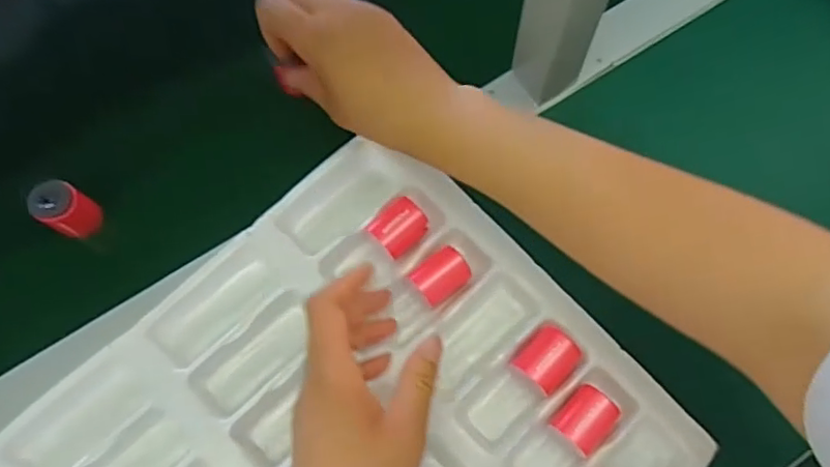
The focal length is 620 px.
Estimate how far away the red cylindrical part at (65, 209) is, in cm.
43.5
